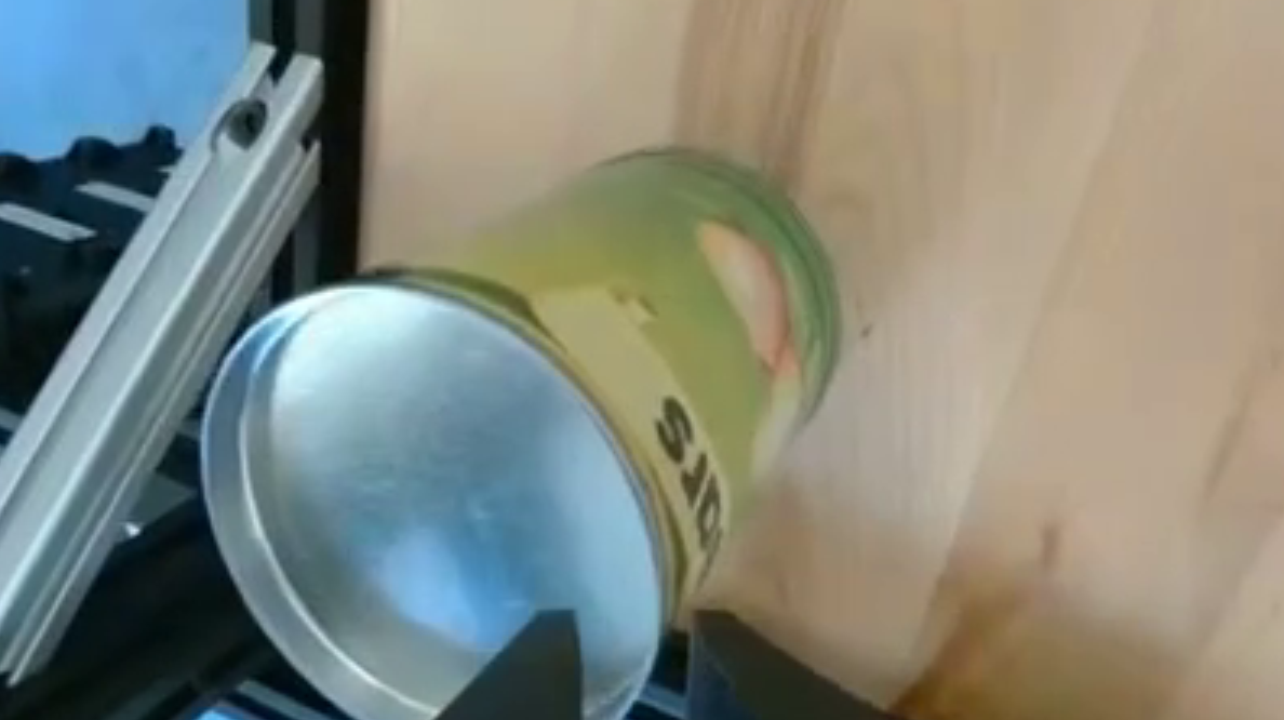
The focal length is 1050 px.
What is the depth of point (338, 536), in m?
0.142
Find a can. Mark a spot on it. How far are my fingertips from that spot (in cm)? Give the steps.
Where the fingertips would meet: pixel (656, 652), depth ~ 10.9 cm
Can: pixel (500, 420), depth ~ 12.1 cm
Forward = object depth - fingertip depth = 12.1 - 10.9 = 1.2 cm
Right of the fingertips ~ -1.7 cm
Down from the fingertips ~ -2.5 cm
Distance = sqrt(forward**2 + right**2 + down**2) = sqrt(1.2**2 + (-1.7)**2 + (-2.5)**2) = 3.3 cm
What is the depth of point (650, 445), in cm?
11.6
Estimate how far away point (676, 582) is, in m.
0.119
